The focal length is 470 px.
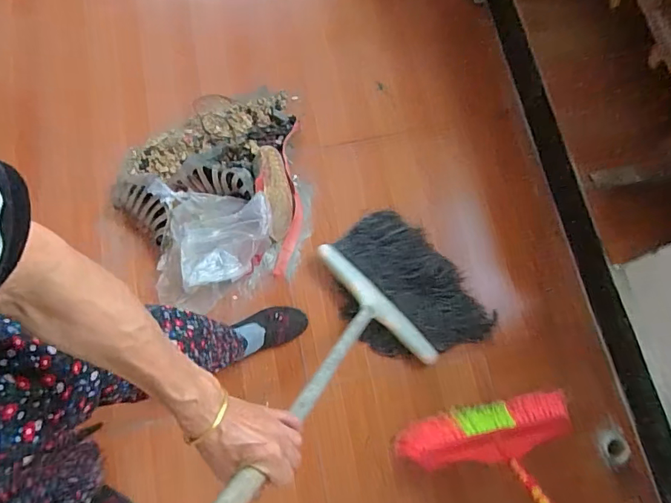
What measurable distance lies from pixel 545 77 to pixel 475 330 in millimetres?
751

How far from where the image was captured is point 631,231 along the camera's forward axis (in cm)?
103.1

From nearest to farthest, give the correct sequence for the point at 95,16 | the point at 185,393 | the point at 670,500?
the point at 185,393
the point at 670,500
the point at 95,16

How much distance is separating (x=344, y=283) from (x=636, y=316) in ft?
2.141

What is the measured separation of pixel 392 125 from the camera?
1.637 meters

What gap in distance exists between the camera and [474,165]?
1545 millimetres

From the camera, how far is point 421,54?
60.08 inches

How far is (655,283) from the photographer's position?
3.273ft

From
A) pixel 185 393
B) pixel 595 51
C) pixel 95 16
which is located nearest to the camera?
pixel 185 393

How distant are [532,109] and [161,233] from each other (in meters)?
1.084

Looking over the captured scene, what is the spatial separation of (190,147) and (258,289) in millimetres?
426

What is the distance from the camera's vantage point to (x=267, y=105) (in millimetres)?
1275

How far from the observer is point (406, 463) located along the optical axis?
1.011m

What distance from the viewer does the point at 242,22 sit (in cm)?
151.0

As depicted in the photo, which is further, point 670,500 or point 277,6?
point 277,6

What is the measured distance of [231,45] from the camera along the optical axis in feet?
5.070

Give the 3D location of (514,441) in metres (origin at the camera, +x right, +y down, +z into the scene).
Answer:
(0.365, 0.388, 0.951)

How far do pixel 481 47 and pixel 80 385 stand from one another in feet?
4.628

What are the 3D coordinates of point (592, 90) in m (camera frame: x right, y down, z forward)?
(0.664, -0.417, 1.208)

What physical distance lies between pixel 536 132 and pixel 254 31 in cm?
94.7

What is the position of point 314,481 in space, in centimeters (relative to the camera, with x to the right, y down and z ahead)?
(-4.7, 50.8, 102.9)

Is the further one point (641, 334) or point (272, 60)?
point (272, 60)

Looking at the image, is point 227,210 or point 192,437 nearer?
point 192,437
